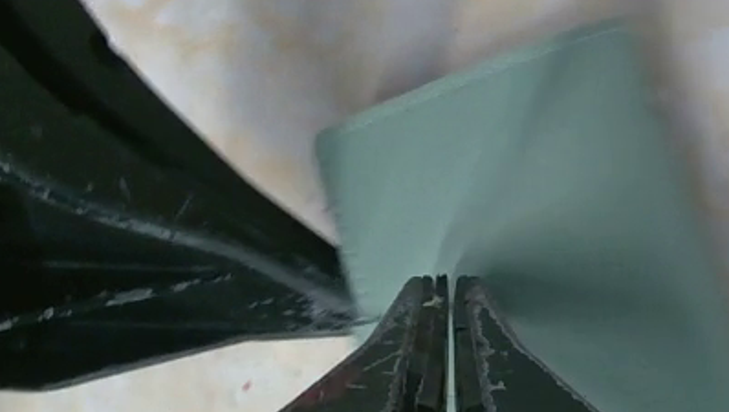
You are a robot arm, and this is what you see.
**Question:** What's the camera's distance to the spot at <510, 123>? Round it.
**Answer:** about 14 centimeters

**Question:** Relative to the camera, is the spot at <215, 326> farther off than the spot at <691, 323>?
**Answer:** yes

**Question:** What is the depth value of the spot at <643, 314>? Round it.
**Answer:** about 13 centimeters

